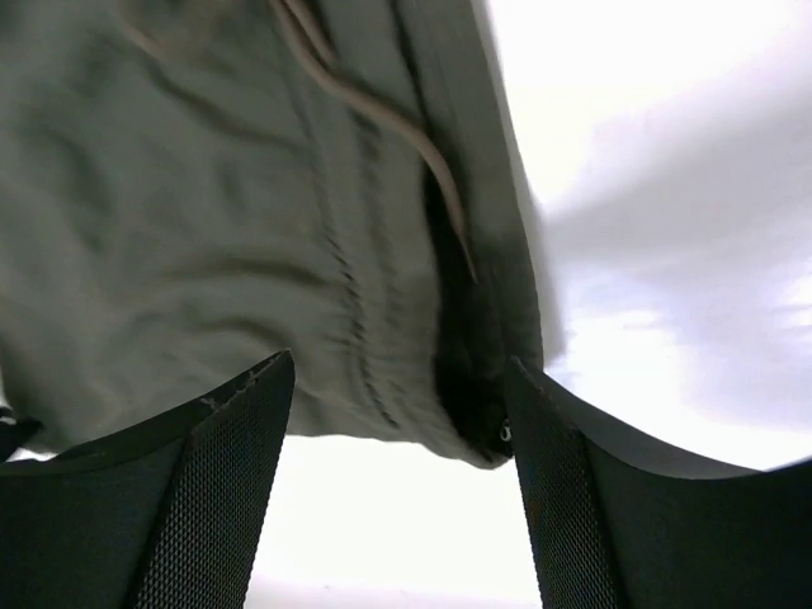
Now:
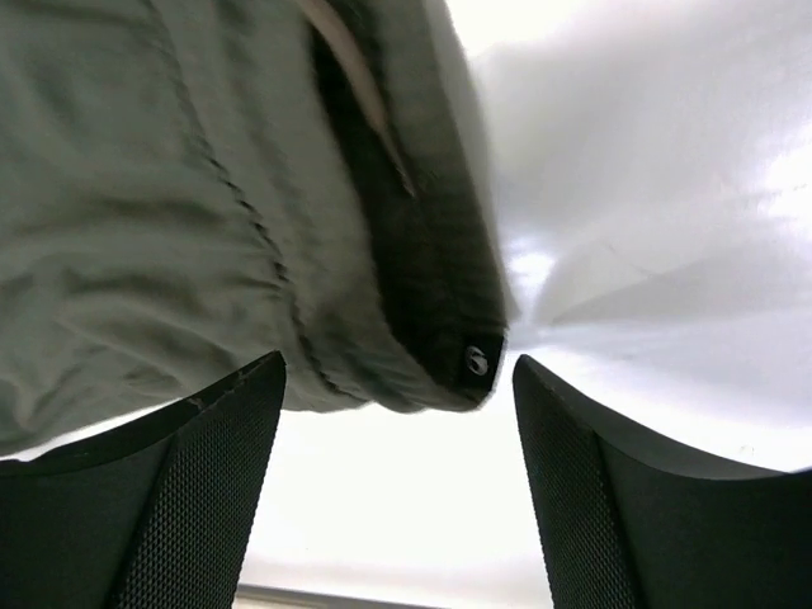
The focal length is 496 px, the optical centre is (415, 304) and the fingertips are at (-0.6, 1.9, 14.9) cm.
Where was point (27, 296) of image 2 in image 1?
[151, 328]
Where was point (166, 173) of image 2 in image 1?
[292, 244]
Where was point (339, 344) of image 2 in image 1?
[394, 390]
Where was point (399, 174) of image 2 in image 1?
[467, 264]
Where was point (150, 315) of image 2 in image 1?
[251, 353]
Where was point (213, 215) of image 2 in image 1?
[319, 279]
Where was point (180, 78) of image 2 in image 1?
[324, 186]
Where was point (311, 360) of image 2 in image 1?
[374, 401]
